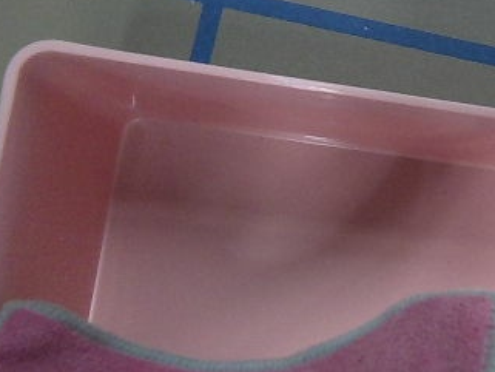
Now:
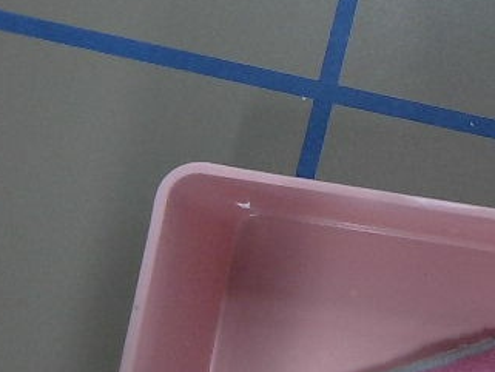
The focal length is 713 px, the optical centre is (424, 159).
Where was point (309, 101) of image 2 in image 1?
[198, 4]
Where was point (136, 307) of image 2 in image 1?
out of view
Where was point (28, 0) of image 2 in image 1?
out of view
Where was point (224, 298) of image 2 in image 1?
[110, 202]
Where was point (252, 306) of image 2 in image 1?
[139, 210]
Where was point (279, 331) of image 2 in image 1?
[167, 234]
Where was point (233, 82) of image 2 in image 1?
out of view
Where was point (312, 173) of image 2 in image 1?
hidden
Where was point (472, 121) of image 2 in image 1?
[366, 25]
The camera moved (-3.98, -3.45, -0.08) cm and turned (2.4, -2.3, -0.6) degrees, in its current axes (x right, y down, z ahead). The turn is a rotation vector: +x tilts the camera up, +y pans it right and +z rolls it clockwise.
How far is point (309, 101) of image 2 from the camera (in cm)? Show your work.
Same point in image 1: (198, 4)
Lens distortion: small
With the camera's turn undone = (198, 4) rotated by (-2.4, 2.3, 0.6) degrees = (232, 34)
Shift in x = 232 - 309 = -77 px
Pixels from centre = 232 - 424 = -192 px
Depth = (focal length * move right - pixels from centre * move ahead) / shift = (713 * (-3.98) - (-192) * (-0.08)) / (-77) = (-2837.74 - 15.36) / (-77) = -2853.1 / (-77) = 37.1 cm
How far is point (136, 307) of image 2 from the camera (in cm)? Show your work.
Same point in image 1: out of view, so can't triangulate
Depth: about 25.7 cm
